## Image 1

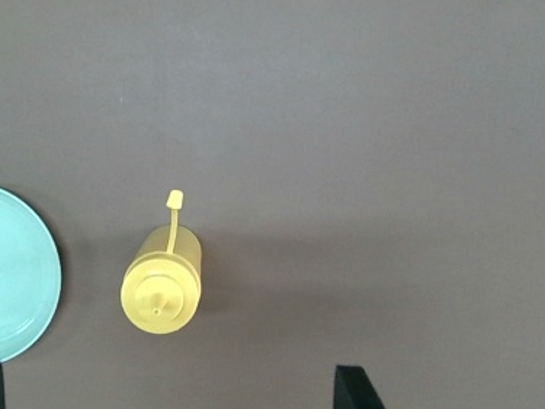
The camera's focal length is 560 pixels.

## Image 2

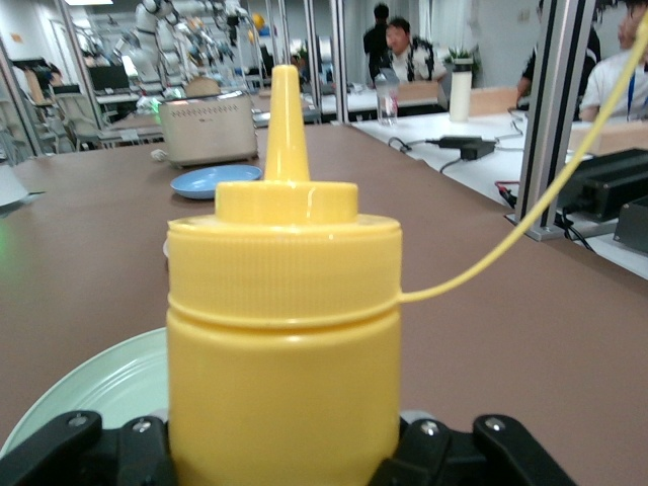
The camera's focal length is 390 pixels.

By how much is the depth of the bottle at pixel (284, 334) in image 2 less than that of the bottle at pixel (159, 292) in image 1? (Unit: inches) 13.7 in.
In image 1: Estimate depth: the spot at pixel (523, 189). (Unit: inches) 24.6 in.
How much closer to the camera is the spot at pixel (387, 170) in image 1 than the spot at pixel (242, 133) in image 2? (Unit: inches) 18.1 in.
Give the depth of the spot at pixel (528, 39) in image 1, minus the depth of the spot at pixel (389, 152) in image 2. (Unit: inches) -18.5 in.
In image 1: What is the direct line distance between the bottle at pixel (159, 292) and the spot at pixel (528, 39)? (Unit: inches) 18.2 in.
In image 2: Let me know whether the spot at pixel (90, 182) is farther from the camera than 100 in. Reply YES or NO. NO.
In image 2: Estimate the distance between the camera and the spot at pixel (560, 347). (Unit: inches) 13.6 in.
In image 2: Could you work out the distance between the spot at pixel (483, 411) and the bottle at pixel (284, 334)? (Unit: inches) 10.3 in.
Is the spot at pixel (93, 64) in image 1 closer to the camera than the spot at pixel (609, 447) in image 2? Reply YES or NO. NO.
